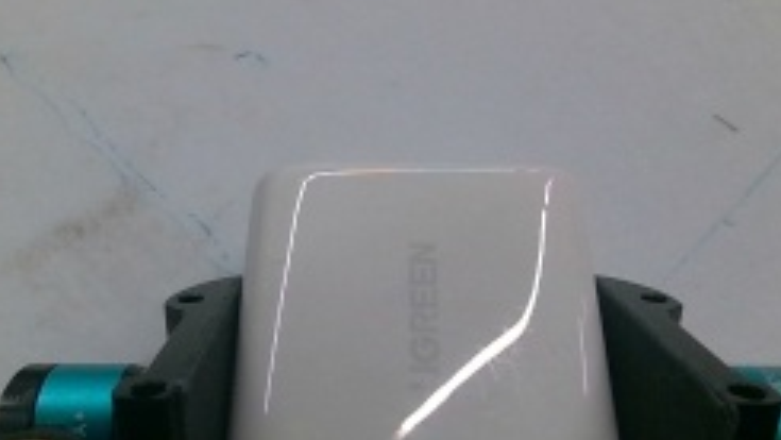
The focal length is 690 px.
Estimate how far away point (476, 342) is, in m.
0.08
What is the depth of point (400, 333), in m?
0.08
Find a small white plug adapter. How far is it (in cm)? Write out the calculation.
Location: (425, 422)
Edge pixels: (239, 354), (603, 362)
Apparent size = √((603 − 239)² + (362 − 354)²) = 364 px
Actual size ≈ 4.4 cm
Distance from the camera = focal length × actual size / apparent size = 690 × 4.4 / 364 = 8.3 cm
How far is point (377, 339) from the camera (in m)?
0.08
